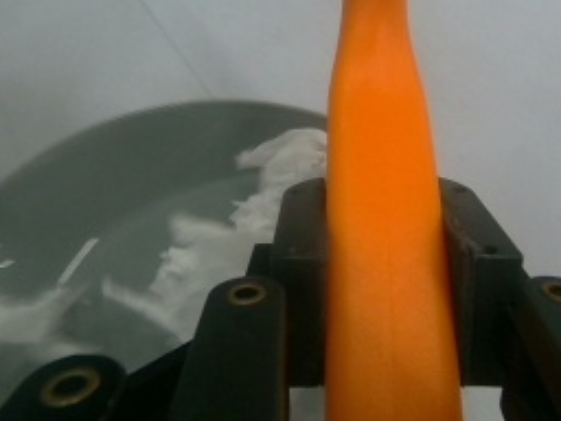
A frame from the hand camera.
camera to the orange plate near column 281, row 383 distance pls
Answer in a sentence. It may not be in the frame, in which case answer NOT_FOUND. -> NOT_FOUND
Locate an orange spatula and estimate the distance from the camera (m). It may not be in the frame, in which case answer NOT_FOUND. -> column 382, row 202, 0.090 m
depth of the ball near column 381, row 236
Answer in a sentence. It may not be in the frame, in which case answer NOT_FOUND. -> NOT_FOUND
